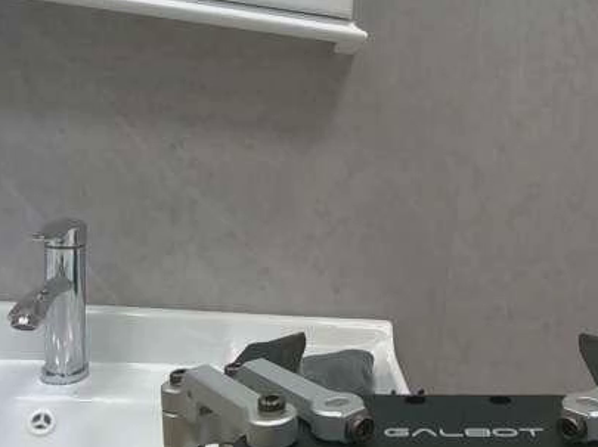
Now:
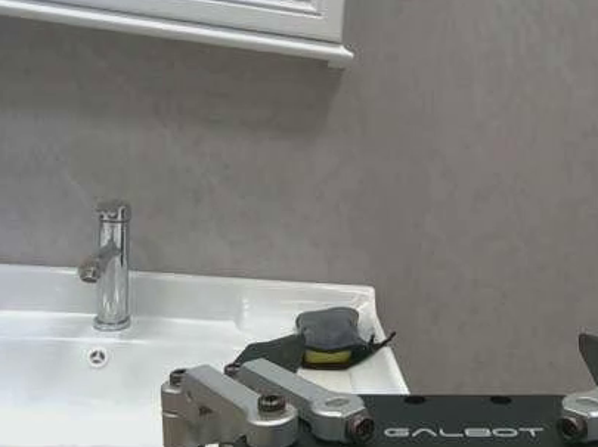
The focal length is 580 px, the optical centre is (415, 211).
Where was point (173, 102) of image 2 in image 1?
[142, 96]
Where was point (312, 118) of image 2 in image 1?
[315, 116]
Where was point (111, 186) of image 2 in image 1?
[66, 201]
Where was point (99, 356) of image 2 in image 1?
[44, 420]
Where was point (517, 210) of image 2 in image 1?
[563, 226]
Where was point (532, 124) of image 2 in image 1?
[581, 123]
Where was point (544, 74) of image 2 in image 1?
[595, 62]
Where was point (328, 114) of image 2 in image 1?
[335, 110]
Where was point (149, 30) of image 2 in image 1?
[105, 1]
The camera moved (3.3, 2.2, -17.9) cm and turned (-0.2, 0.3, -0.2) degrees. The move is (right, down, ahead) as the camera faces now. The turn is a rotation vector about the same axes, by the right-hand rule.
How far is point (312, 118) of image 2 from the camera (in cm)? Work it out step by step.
Same point in image 1: (315, 116)
Lens distortion: small
Without the rotation = (315, 116) rotated by (0.2, -0.3, 0.2) degrees = (312, 113)
Disparity in y = 113 - 118 = -5 px, too small to triangulate
Depth by eye ≈ 94.5 cm
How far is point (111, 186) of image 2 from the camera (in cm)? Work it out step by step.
Same point in image 1: (66, 201)
Lens distortion: small
Without the rotation = (66, 201) rotated by (0.2, -0.3, 0.2) degrees = (62, 198)
Disparity in x = 62 - 111 = -49 px
Pixels from centre = 62 - 415 = -353 px
Depth = (focal length * move right - pixels from centre * move ahead) / disparity = (580 * 3.3 - (-353) * (-17.9)) / (-49) = (1914 - 6318.7) / (-49) = -4404.7 / (-49) = 89.9 cm
